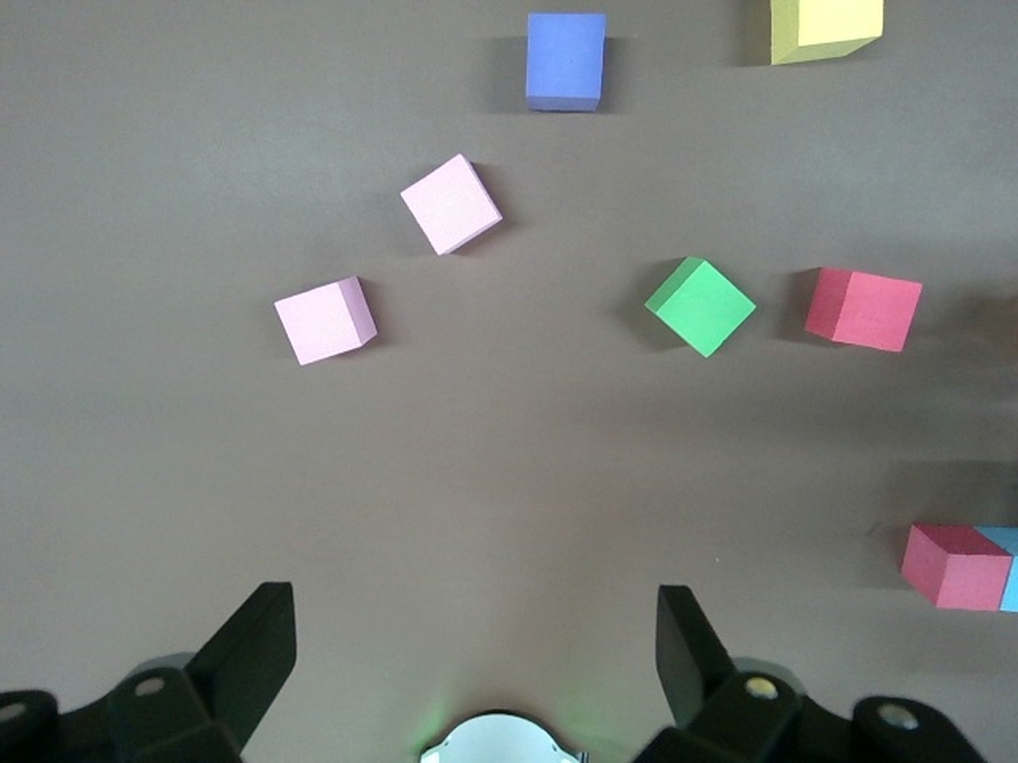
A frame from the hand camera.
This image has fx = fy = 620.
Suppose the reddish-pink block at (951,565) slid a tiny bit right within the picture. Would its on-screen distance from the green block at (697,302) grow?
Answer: yes
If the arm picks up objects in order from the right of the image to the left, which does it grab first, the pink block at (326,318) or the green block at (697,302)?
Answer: the green block
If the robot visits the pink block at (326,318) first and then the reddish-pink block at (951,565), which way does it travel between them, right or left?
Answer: right
